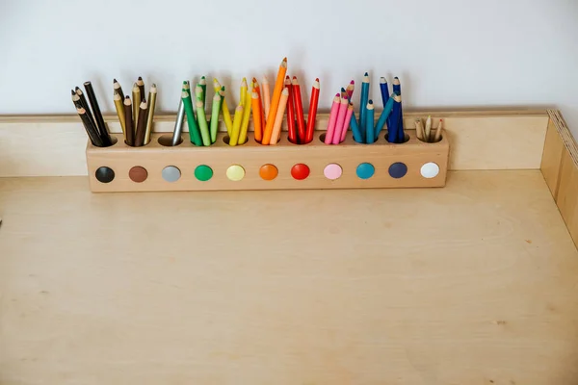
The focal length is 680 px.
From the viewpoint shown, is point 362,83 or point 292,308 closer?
point 292,308

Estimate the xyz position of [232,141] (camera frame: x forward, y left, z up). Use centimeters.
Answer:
(92, 8, 7)

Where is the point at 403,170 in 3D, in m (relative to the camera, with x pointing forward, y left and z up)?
(0.93, -0.16, 0.03)

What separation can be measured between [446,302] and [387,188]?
224 mm

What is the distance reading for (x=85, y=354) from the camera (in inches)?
28.3

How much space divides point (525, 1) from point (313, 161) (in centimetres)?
34

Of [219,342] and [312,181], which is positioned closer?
[219,342]

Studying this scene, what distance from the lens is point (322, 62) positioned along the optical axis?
3.02 feet

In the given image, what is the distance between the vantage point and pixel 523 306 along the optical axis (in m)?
0.76

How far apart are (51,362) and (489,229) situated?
0.55m

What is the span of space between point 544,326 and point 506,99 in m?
0.36

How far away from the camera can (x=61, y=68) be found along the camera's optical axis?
3.04ft

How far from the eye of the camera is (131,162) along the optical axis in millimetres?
923

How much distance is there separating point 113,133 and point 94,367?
14.3 inches

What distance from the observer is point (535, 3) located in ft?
2.89

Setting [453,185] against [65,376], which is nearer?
[65,376]

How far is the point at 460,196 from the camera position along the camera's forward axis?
3.07 ft

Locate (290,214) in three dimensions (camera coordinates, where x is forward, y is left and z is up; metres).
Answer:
(0.91, 0.00, -0.03)

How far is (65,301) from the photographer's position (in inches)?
30.9

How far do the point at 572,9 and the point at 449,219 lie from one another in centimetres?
32

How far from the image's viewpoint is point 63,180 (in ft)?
3.22
